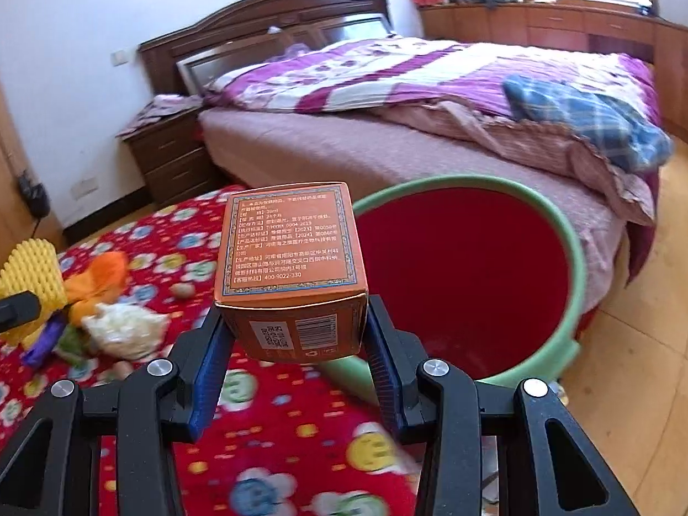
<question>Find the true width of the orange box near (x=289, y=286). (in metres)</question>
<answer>Around 0.04 m.</answer>
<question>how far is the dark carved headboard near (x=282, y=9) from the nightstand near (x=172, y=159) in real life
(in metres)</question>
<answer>Around 1.33 m.</answer>
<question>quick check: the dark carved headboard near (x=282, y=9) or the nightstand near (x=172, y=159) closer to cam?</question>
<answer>The nightstand.</answer>
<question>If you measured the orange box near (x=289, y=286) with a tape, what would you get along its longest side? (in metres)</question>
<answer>Around 0.06 m.</answer>
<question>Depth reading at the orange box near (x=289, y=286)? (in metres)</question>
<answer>Around 0.09 m.</answer>
